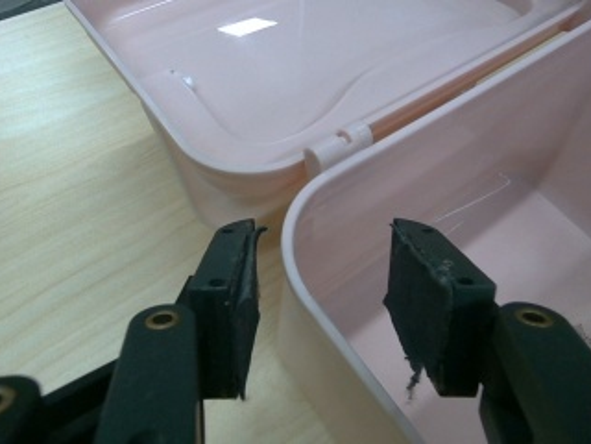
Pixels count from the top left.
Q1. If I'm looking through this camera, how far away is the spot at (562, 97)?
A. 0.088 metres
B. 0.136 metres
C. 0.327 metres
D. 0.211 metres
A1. D

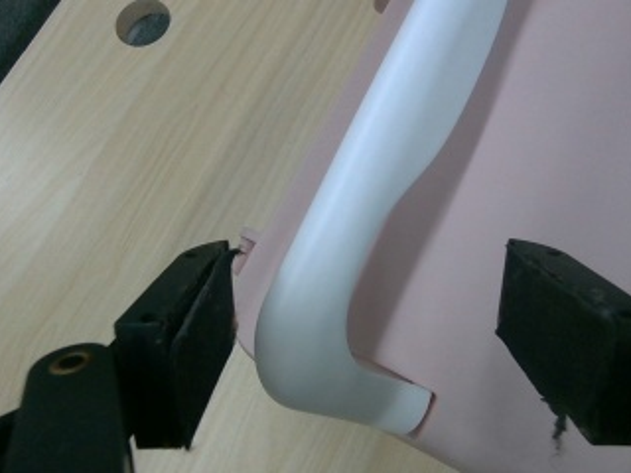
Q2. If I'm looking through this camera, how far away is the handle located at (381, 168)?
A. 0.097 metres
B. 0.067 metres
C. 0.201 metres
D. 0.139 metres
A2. A

